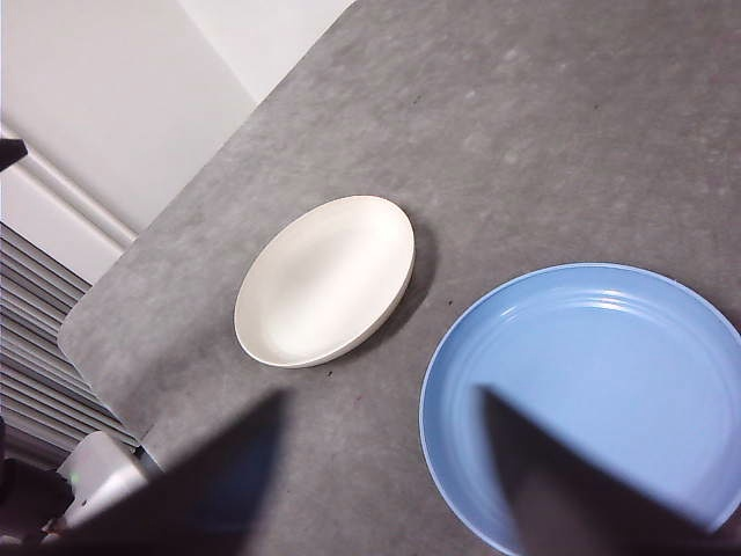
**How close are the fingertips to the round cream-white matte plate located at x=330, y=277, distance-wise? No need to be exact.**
16 inches.

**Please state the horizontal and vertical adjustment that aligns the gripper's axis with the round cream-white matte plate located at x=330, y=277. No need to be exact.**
Left by 2 inches and down by 5 inches.

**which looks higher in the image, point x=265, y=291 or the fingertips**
Point x=265, y=291.

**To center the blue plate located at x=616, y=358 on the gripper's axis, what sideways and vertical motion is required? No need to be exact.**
Right by 6 inches and down by 4 inches.

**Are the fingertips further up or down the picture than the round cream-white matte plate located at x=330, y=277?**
Down.

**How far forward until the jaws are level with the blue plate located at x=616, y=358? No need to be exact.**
8 inches.

